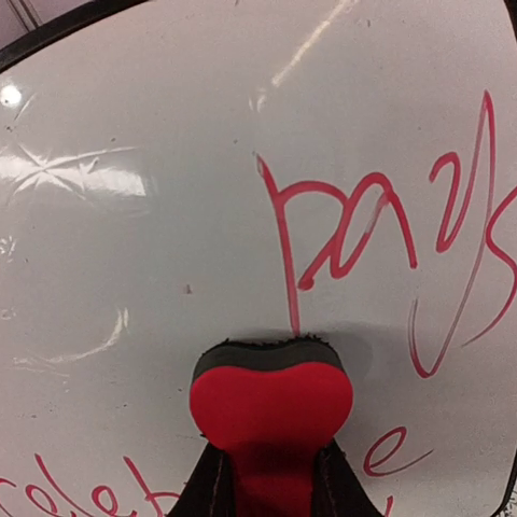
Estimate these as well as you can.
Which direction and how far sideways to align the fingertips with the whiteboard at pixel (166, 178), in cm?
2.4 to the left

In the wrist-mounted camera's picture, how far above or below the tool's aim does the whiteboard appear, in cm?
6.9 up

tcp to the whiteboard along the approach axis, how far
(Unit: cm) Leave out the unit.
1.6

